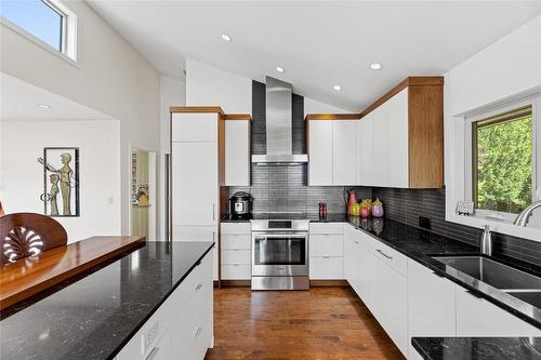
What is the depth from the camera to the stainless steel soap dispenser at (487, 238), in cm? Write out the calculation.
Edge pixels: (486, 224), (486, 255)
True size across the line of sight ≈ 20.0 cm
Apparent size = 255 − 224 = 31 px
Focal length ≈ 290 px
Depth = focal length × true size ÷ apparent size = 290 × 20.0 ÷ 31 = 187.1 cm
